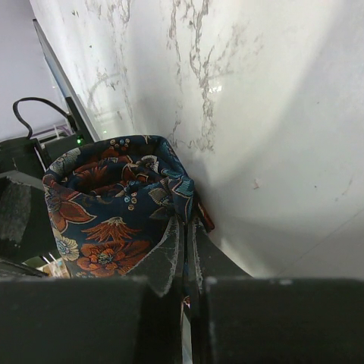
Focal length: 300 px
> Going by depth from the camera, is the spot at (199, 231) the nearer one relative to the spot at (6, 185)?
Yes
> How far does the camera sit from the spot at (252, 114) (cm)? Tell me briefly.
8.7 centimetres, roughly.
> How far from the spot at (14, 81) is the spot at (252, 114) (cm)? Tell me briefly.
Estimated: 74.1 centimetres.
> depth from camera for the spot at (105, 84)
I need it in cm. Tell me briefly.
It's roughly 24.5 centimetres from the lens.
